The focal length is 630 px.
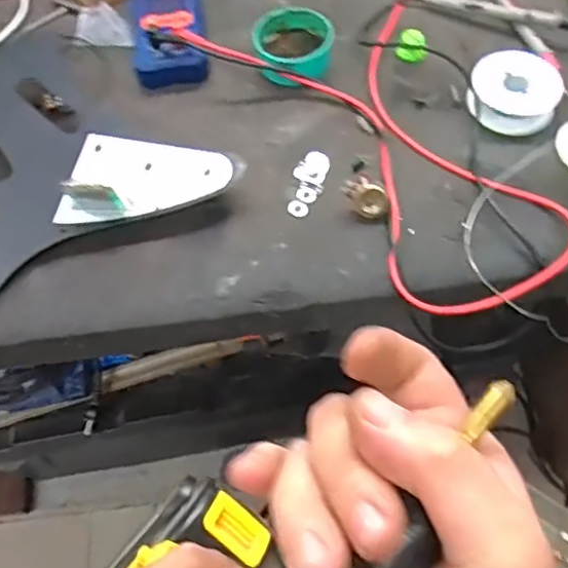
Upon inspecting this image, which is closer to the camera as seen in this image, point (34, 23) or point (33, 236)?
point (33, 236)

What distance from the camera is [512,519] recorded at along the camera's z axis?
190 millimetres

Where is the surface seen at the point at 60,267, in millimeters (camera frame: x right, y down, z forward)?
(-154, -11, 429)

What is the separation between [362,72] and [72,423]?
1.750ft

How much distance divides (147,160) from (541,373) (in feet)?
2.682

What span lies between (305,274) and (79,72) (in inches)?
10.31

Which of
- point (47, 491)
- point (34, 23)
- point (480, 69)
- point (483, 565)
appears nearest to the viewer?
point (483, 565)

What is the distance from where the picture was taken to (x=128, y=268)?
427 millimetres

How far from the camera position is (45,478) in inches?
41.89

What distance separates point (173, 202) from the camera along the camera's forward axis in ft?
1.410

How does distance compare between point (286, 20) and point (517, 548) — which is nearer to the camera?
point (517, 548)

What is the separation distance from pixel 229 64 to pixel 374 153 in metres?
0.150

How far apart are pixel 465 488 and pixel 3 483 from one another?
1234 millimetres

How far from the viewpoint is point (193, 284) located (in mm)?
415

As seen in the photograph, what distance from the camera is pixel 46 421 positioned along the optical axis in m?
0.745

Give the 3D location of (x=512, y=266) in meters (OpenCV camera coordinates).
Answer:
(0.148, -0.011, 0.408)

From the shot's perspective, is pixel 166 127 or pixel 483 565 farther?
pixel 166 127

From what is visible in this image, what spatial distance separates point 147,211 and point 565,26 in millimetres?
354

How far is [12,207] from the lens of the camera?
1.416 ft

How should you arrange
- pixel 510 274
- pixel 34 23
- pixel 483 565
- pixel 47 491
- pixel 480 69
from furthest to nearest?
pixel 47 491 → pixel 34 23 → pixel 480 69 → pixel 510 274 → pixel 483 565

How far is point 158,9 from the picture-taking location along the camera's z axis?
0.515 meters

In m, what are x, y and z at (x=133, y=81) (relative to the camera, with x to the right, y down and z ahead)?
(-0.121, -0.162, 0.501)

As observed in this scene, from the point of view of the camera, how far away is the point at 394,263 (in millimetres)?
414
